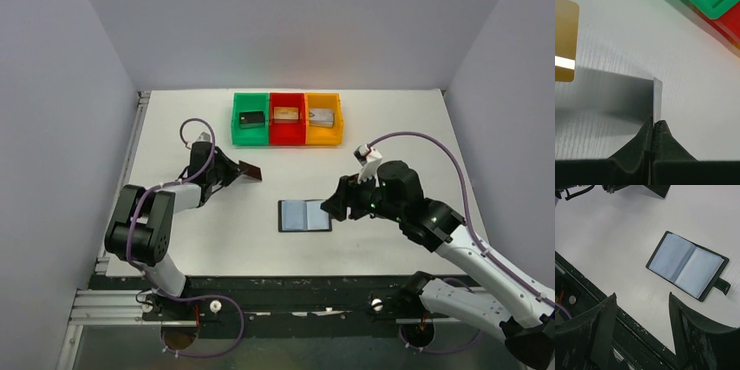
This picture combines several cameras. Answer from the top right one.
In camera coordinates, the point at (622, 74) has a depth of 17.7 cm.
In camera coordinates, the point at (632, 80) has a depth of 18.5 cm.
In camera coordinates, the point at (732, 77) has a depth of 32.0 cm.
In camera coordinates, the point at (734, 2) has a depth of 19.0 cm.
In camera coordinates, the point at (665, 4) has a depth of 19.9 cm.
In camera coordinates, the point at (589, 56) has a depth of 15.5 cm.
